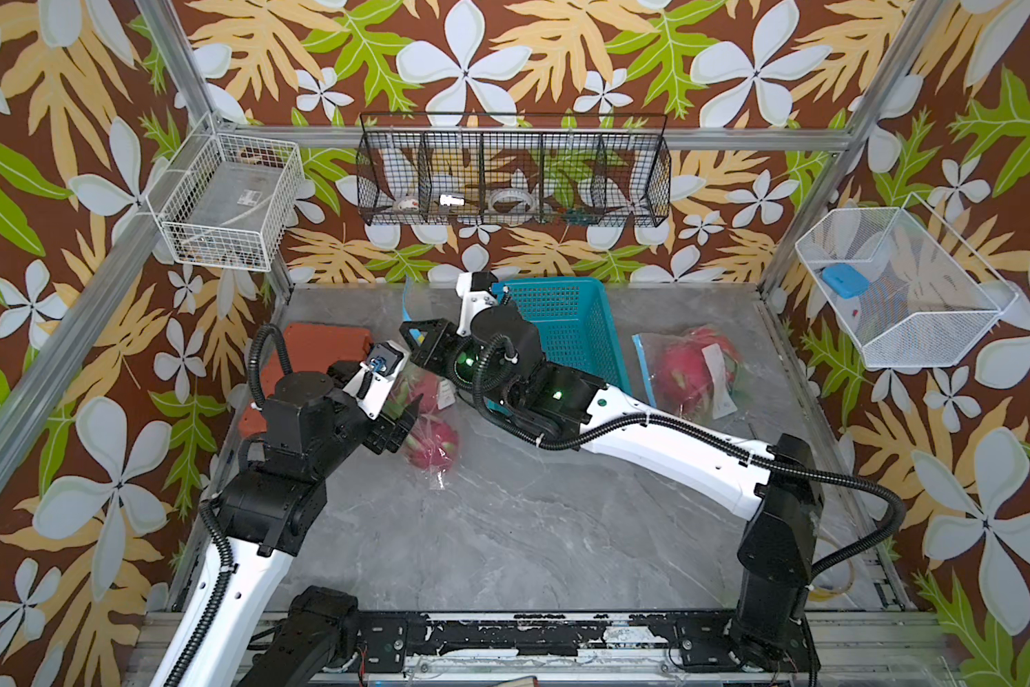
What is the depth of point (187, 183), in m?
0.826
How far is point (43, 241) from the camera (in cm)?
59.3
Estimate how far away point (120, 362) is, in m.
0.721
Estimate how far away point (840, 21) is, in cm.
80.4
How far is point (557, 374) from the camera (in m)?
0.574
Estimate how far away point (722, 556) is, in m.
0.843
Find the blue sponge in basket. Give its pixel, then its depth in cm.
(845, 279), 87.1 cm
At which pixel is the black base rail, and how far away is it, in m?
(402, 642), 0.757 m
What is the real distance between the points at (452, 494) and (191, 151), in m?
0.750
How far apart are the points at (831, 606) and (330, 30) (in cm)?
121.9
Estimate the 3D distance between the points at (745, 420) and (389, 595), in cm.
73.0
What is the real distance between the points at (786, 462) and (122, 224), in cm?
89.3
